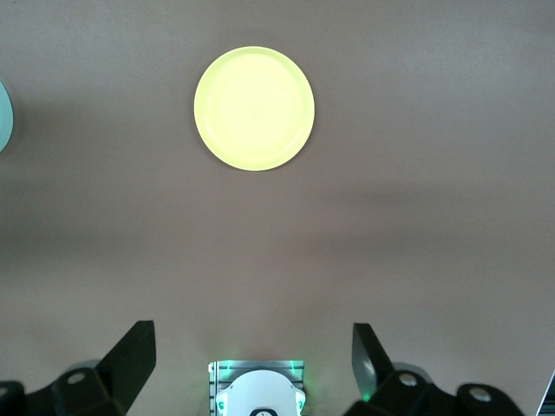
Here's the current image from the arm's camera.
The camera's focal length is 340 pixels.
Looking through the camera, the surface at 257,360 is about 67.6 cm away.
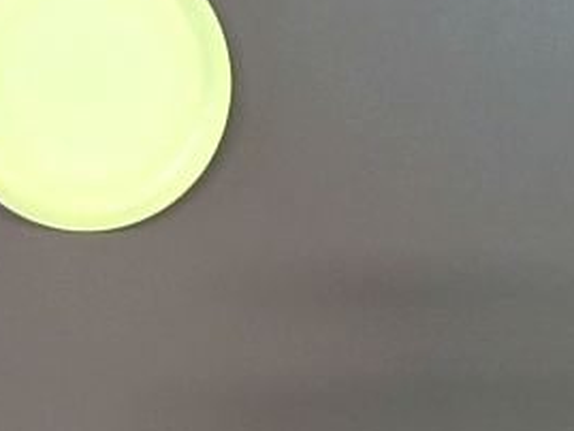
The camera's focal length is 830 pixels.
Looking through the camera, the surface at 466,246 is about 61.5 cm away.
